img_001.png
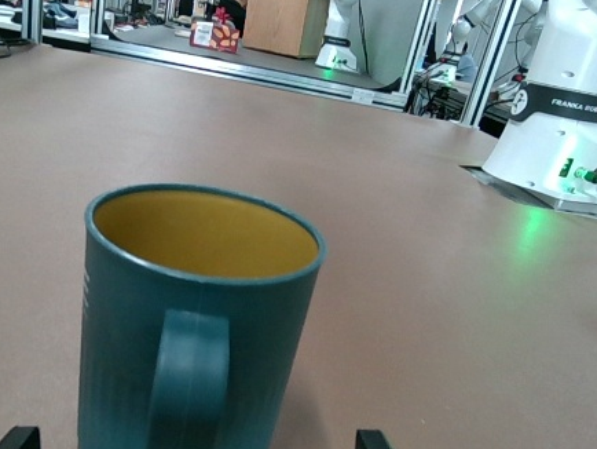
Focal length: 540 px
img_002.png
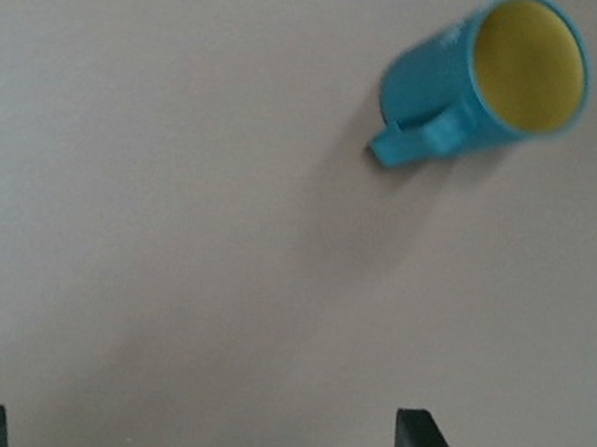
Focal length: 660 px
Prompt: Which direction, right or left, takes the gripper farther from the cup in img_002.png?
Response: left

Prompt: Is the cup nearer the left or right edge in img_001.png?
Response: left

